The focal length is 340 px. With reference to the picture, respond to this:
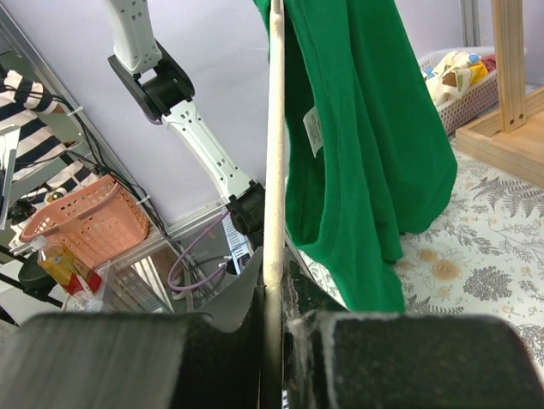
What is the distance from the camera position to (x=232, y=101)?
2.849 feet

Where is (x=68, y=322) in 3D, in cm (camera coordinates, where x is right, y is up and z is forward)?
(-2.1, -1.2, 3.4)

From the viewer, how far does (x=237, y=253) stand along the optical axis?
2.457 ft

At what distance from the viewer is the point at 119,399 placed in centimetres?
3.0

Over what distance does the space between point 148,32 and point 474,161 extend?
0.651m

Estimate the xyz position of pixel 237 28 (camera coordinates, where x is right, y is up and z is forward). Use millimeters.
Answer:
(-82, 413, 791)

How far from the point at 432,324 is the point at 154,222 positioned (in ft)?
3.152

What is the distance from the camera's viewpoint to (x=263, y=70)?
85.0cm

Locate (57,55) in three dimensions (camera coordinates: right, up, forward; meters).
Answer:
(-0.456, 0.317, 0.716)

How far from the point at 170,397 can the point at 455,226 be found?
628 millimetres

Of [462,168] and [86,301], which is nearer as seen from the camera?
[462,168]

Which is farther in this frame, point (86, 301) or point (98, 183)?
point (98, 183)

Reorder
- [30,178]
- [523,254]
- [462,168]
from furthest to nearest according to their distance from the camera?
1. [30,178]
2. [462,168]
3. [523,254]

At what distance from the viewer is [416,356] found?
0.103 ft

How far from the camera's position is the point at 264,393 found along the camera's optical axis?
0.069 metres

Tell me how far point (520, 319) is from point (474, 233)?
162 mm

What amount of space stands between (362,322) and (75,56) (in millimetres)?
881

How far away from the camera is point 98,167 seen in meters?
0.849

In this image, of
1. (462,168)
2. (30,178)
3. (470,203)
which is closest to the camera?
(470,203)

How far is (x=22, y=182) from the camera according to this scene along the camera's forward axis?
0.752 meters

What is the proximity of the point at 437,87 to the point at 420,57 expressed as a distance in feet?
0.991

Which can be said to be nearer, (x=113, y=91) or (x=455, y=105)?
(x=455, y=105)

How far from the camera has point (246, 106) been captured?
883 mm
